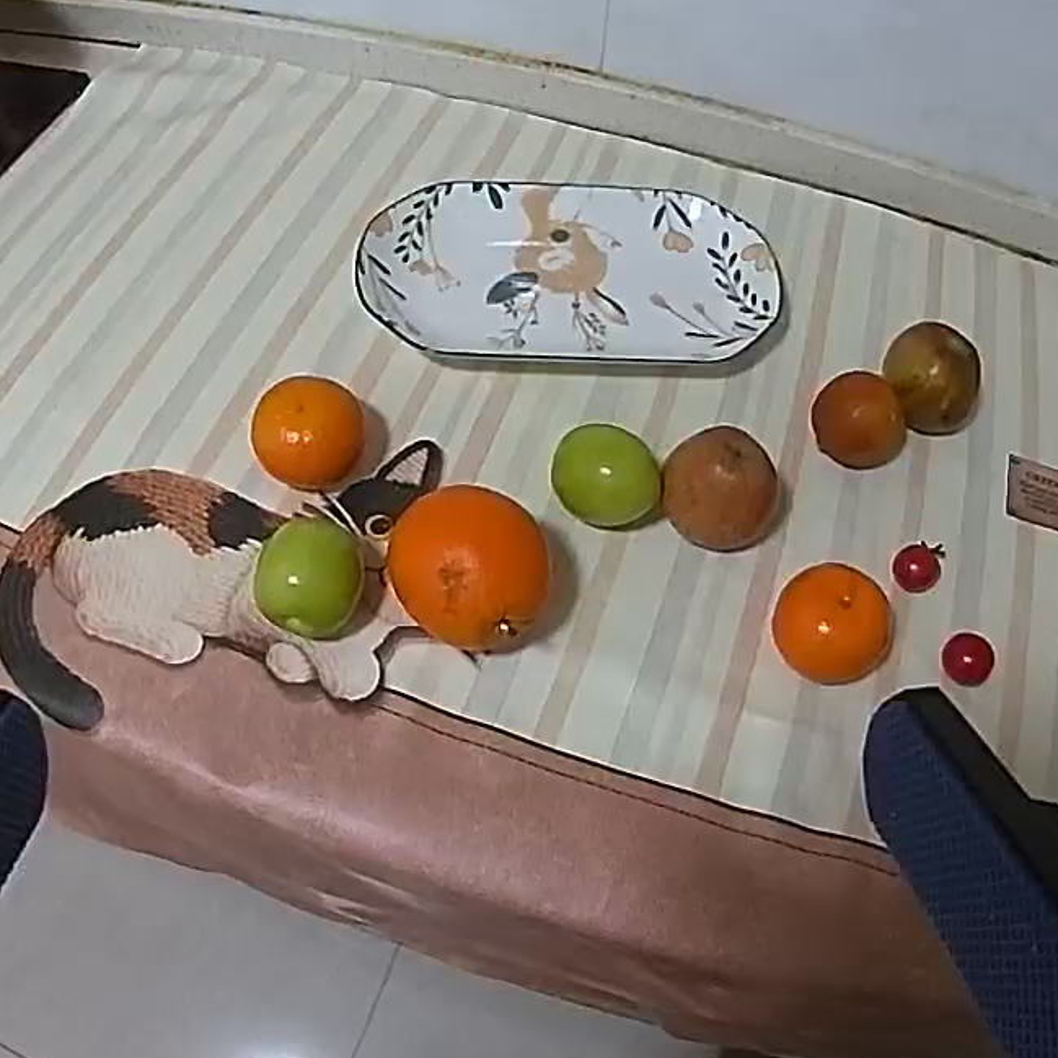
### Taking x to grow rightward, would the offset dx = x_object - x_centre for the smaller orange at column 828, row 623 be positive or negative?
positive

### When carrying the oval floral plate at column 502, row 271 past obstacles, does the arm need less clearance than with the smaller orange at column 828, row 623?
no

